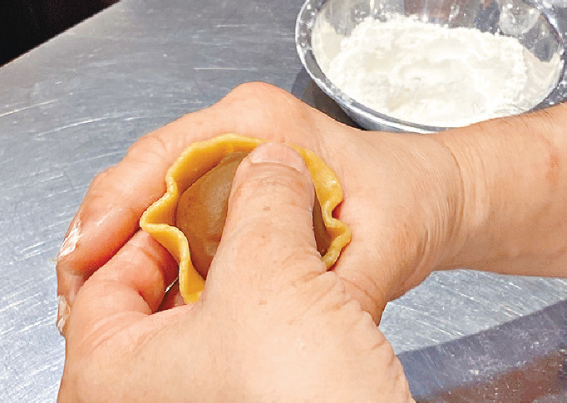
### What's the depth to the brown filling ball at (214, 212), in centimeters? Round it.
28 cm.

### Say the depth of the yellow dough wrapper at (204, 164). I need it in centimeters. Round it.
31 cm.

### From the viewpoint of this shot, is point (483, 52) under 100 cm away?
Yes.

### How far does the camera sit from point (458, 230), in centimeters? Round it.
33 cm.

